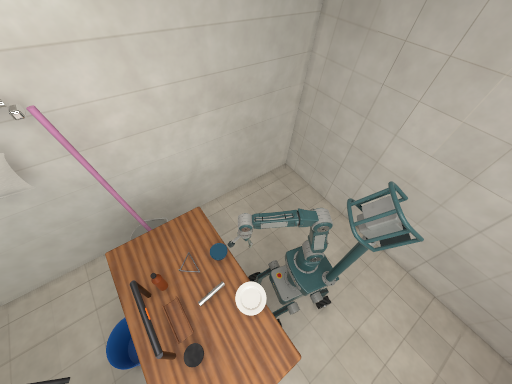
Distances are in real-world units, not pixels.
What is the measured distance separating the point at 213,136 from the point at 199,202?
0.909 metres

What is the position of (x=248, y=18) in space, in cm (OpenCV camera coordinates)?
(-5.4, -124.1, 153.0)

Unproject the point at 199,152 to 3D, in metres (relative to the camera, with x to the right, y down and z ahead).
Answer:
(-0.551, -0.385, 2.084)

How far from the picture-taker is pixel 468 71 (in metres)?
1.296

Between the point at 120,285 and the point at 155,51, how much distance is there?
1.460 m

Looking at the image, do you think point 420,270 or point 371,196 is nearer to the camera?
point 371,196

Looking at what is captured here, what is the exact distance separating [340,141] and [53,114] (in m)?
2.311

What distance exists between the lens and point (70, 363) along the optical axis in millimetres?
1673

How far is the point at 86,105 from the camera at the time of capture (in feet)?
4.258

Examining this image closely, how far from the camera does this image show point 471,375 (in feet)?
5.841

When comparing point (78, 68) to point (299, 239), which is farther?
point (299, 239)

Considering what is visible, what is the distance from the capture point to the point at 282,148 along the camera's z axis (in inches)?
115.36

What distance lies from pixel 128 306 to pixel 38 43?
4.683ft

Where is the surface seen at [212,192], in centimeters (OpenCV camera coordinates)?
(-53.6, 0.6, 263.6)

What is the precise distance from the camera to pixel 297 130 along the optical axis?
8.948 ft

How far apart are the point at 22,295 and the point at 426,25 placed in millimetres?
3820

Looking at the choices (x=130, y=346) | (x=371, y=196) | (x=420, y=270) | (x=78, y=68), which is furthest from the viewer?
(x=420, y=270)

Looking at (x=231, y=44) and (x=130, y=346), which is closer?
(x=231, y=44)

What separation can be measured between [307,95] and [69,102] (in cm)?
206.6

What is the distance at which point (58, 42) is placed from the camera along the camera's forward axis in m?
1.061

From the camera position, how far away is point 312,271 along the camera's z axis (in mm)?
1400

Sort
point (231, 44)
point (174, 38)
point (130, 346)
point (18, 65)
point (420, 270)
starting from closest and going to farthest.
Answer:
point (18, 65)
point (174, 38)
point (231, 44)
point (130, 346)
point (420, 270)

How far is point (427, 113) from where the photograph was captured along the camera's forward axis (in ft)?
5.088
